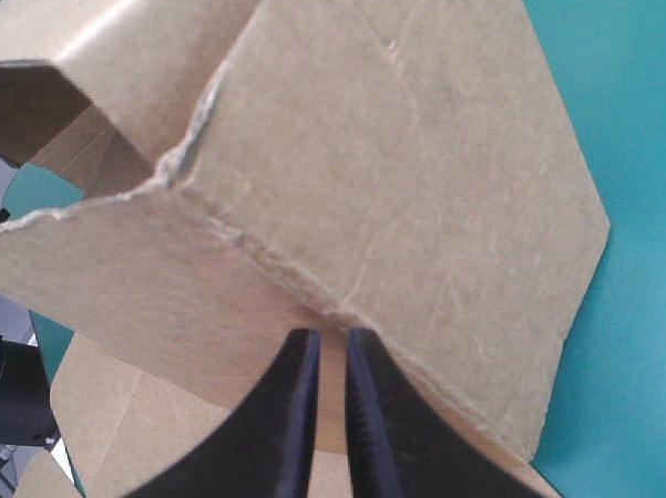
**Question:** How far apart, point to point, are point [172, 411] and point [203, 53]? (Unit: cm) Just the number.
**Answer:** 32.8

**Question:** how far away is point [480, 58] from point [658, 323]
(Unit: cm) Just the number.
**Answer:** 13.5

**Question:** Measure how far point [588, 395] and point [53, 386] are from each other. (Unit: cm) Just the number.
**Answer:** 42.8

